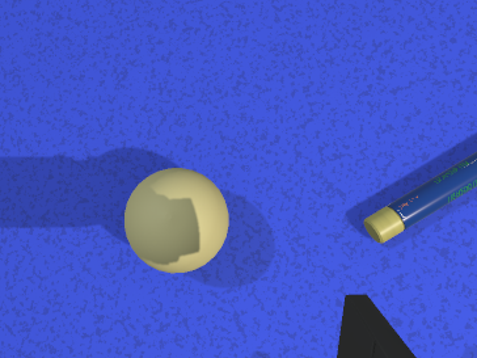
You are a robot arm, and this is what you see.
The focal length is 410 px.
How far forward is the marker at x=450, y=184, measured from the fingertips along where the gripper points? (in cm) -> 10.2 cm
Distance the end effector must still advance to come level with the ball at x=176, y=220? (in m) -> 0.073 m
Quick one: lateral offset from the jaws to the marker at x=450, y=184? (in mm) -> 147 mm right
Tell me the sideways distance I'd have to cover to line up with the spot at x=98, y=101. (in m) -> 0.047 m left
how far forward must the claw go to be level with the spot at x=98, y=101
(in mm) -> 162 mm
